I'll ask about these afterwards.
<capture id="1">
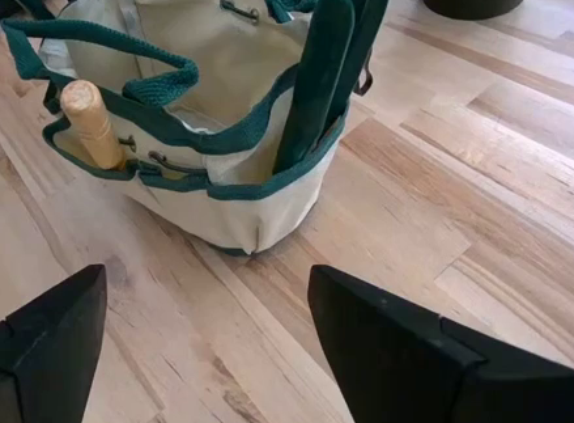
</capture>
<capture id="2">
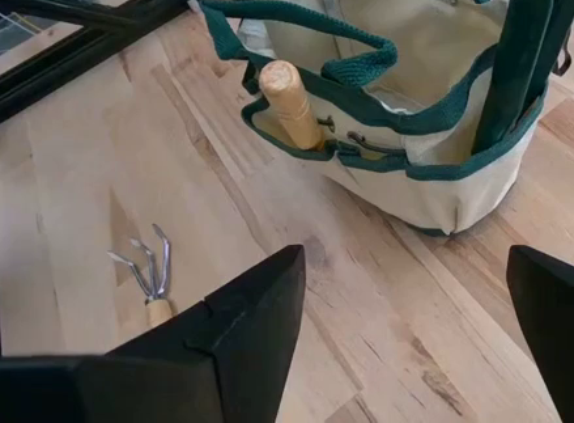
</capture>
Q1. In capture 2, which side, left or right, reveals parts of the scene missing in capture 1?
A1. left

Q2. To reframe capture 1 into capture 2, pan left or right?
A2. left

